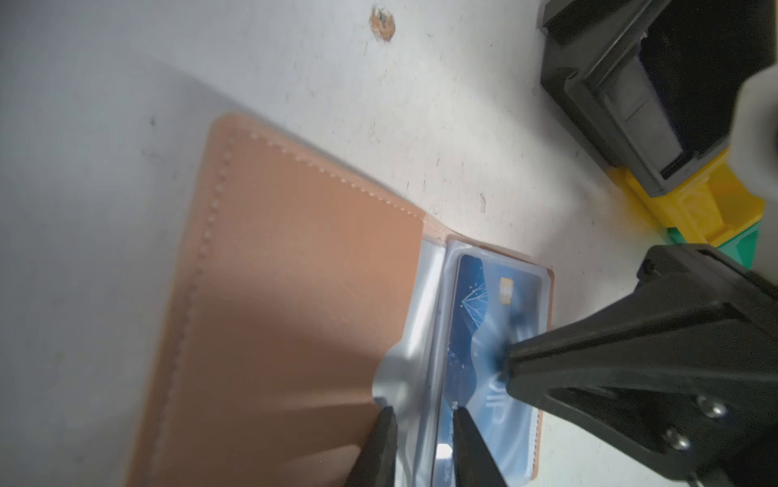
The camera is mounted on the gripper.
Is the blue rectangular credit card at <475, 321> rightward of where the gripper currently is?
Yes
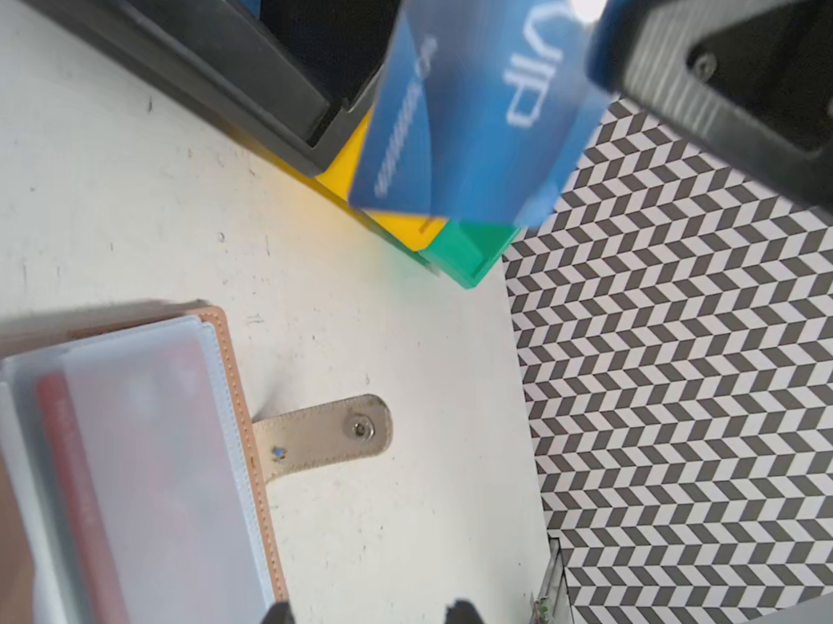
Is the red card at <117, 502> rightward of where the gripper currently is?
No
